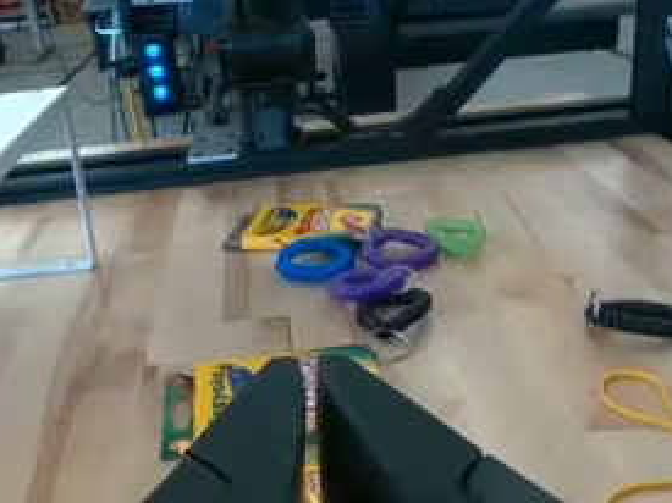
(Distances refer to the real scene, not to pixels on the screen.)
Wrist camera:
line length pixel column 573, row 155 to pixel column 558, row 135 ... 41 mm.
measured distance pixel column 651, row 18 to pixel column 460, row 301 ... 389 mm.
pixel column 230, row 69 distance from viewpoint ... 703 mm.
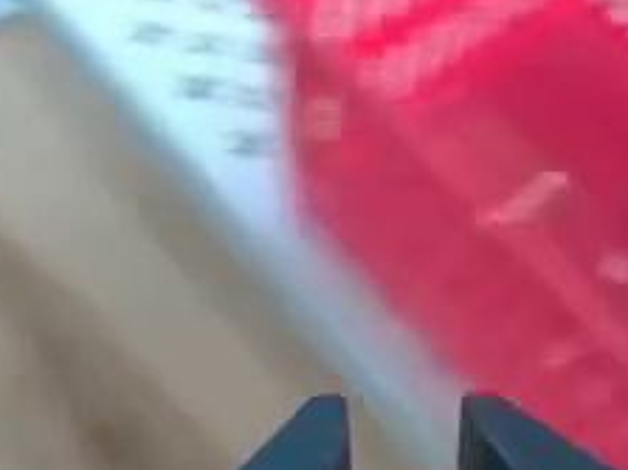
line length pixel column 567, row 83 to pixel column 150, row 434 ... 167 mm.
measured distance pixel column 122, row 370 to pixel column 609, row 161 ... 170 mm.
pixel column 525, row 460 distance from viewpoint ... 85 mm.
